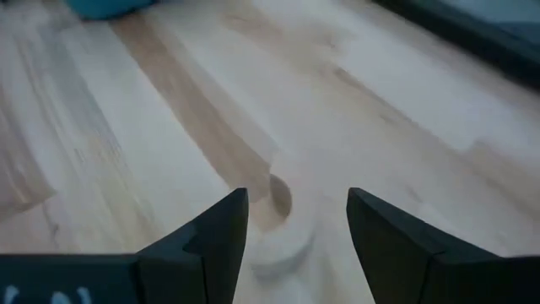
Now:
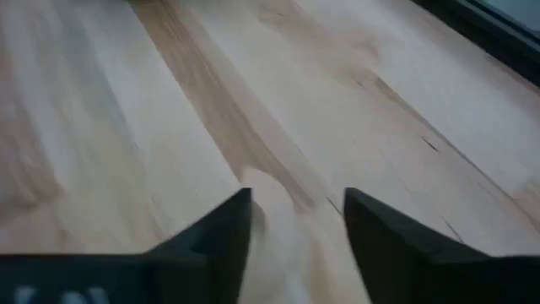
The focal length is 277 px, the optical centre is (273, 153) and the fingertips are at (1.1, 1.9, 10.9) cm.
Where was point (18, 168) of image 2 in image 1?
[11, 175]
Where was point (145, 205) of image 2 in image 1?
[135, 205]
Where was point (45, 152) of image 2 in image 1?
[36, 159]
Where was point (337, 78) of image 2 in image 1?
[302, 73]
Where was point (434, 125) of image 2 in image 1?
[392, 104]
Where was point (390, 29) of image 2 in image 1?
[347, 25]
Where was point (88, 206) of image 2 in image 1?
[79, 204]
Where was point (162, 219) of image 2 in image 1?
[152, 217]
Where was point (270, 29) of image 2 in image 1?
[237, 35]
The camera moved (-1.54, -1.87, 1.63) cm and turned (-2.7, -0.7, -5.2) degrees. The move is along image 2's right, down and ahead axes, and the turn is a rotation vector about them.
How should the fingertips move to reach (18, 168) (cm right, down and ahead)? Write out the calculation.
Same point in image 1: (11, 175)
Lens distortion: small
With the camera's turn undone = (11, 175) rotated by (2.7, 0.7, 5.2) degrees = (17, 138)
Shift in y = 138 - 168 = -30 px
Pixels from centre = 138 - 153 = -15 px
Depth = (focal length · move down - pixels from centre · move ahead) / shift = (277 · (-1.87) - (-15) · 1.63) / (-30) = (-517.99 - (-24.45)) / (-30) = -493.54 / (-30) = 16.5 cm
Right of the camera ≈ -15.4 cm
Down from the camera ≈ 0.9 cm
From the fingertips = (right, down, depth) - fingertips = (-15.4, 0.9, 16.5) - (1.1, 1.9, 10.9) = (-16.5, -1.0, 5.6) cm
If I closed now, would that point be between the fingertips? no
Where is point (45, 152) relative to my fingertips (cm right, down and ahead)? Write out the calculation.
Same point in image 1: (36, 159)
Lens distortion: small
With the camera's turn undone = (36, 159) rotated by (2.7, 0.7, 5.2) degrees = (42, 125)
Shift in y = 125 - 152 = -27 px
Pixels from centre = 125 - 153 = -28 px
Depth = (focal length · move down - pixels from centre · move ahead) / shift = (277 · (-1.87) - (-28) · 1.63) / (-27) = (-517.99 - (-45.64)) / (-27) = -472.35 / (-27) = 17.5 cm
Right of the camera ≈ -14.7 cm
Down from the camera ≈ -0.1 cm
From the fingertips = (right, down, depth) - fingertips = (-14.7, -0.1, 17.5) - (1.1, 1.9, 10.9) = (-15.8, -2.0, 6.6) cm
If I closed now, would that point be between the fingertips? no
